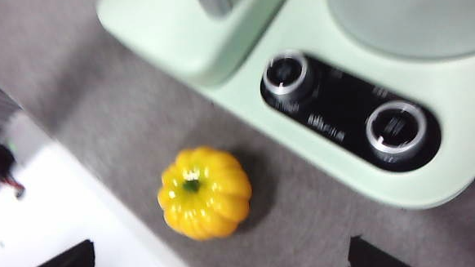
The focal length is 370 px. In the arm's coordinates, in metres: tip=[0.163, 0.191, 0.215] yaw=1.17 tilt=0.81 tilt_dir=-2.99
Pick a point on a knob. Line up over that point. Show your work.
Knob: at (396, 126)
Where the gripper would land: (340, 265)
Gap right in the picture ≈ 0.054 m
Gap up in the picture ≈ 0.079 m
Picture right, in the arm's axes = (cos(yaw), sin(yaw)) = (cos(1.17), sin(1.17)) = (0.390, 0.921)
Picture up, in the arm's axes = (-sin(yaw), cos(yaw)) = (-0.921, 0.390)
Move = gap right * picture right + gap up * picture up = 0.054 * (0.390, 0.921) + 0.079 * (-0.921, 0.390) = (-0.052, 0.081) m
Target = tip + move = (0.163, 0.191) + (-0.052, 0.081) = (0.111, 0.272) m
Distance to move = sqrt((-0.052)^2 + 0.081^2) = 0.096 m
Lined up already (within 0.02 m)? 0.096 >= 0.02, so no
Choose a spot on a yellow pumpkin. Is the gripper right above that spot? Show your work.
Yellow pumpkin: at (206, 192)
Where the gripper would land: (340, 265)
Gap right in the picture ≈ -0.091 m
Gap up in the picture ≈ 0.057 m
Picture right, in the arm's axes = (cos(yaw), sin(yaw)) = (cos(1.17), sin(1.17)) = (0.390, 0.921)
Picture up, in the arm's axes = (-sin(yaw), cos(yaw)) = (-0.921, 0.390)
Move = gap right * picture right + gap up * picture up = -0.091 * (0.390, 0.921) + 0.057 * (-0.921, 0.390) = (-0.088, -0.062) m
Target = tip + move = (0.163, 0.191) + (-0.088, -0.062) = (0.075, 0.129) m
Distance to move = sqrt((-0.088)^2 + (-0.062)^2) = 0.108 m
Lined up (within 0.02 m)? 0.108 >= 0.02, so no
